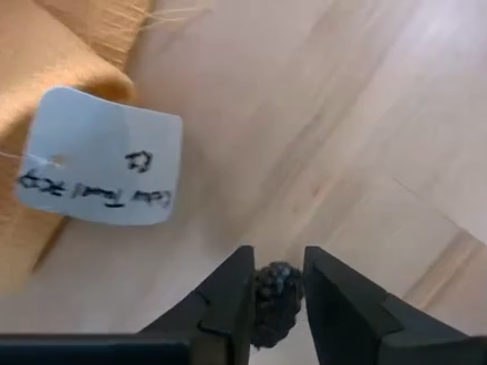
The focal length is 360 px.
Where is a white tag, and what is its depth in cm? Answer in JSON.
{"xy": [99, 170], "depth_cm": 9.2}
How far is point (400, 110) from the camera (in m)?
0.112
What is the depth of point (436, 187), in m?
0.114
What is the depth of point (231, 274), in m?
0.082
